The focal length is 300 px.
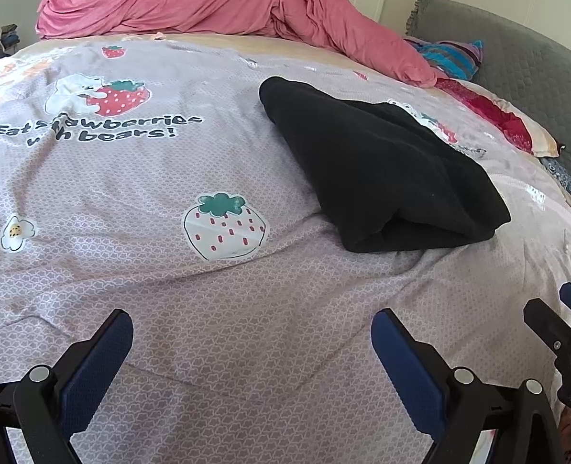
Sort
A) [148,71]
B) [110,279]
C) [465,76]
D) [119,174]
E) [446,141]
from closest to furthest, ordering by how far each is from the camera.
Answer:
[110,279] < [119,174] < [148,71] < [446,141] < [465,76]

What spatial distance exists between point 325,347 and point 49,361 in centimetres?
13.8

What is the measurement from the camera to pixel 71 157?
0.207m

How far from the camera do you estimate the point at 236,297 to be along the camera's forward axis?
0.505 ft

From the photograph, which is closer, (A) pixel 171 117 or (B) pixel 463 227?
(B) pixel 463 227

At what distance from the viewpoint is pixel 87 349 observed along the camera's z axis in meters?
0.069

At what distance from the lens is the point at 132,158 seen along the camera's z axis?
0.756 ft

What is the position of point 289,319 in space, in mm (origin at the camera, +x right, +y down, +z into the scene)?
(2, 46, 151)

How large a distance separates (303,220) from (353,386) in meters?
0.130

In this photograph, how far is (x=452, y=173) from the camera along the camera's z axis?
0.788 ft

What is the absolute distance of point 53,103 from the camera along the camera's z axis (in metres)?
0.263

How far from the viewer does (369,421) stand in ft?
0.384

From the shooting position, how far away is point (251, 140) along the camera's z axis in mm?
301

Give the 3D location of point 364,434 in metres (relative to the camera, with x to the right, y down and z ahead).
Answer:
(0.041, 0.095, 0.112)

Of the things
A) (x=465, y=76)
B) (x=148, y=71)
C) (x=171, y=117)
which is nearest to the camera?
(x=171, y=117)

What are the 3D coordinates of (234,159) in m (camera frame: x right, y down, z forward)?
(-0.047, -0.068, 0.266)

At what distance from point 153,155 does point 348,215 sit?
177mm

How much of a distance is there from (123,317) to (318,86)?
0.510 m

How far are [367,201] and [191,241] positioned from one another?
0.390 feet

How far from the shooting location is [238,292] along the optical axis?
0.157 m

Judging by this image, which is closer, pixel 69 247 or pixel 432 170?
pixel 69 247

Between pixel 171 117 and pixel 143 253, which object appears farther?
pixel 171 117

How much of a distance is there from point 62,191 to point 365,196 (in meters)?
0.227
